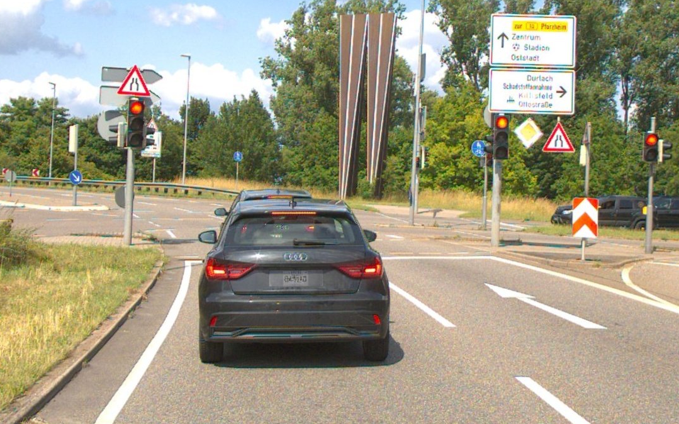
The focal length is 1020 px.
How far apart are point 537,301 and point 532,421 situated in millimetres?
7197

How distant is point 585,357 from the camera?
958 centimetres

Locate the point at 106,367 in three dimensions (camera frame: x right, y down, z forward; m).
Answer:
(-2.02, 1.28, 8.80)

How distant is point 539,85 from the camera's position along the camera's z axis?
87.4ft

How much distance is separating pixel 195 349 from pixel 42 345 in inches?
61.7

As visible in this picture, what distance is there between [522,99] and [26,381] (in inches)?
823

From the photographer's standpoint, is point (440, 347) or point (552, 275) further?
point (552, 275)

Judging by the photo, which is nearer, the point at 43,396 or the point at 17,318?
the point at 43,396

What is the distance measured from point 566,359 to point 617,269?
10.3 metres

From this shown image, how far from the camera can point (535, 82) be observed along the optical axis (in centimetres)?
2662

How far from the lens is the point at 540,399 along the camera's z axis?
7.57 m

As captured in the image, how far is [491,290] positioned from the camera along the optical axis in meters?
15.3

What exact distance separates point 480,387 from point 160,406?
8.20 feet

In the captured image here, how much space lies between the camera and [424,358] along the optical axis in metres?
9.39

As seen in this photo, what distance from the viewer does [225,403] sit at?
7.55m

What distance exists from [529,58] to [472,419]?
20.9m

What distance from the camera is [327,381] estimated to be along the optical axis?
828cm

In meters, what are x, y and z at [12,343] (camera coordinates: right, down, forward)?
(-2.80, 1.08, 8.70)

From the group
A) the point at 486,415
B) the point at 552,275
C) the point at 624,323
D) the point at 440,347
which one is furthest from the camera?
the point at 552,275

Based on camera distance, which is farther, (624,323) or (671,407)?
(624,323)

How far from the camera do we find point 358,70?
6761 centimetres

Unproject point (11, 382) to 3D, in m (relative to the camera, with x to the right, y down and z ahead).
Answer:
(-2.35, 1.16, 7.26)

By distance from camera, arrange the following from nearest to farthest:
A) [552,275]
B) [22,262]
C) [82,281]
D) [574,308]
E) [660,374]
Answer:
[660,374] < [574,308] < [82,281] < [22,262] < [552,275]
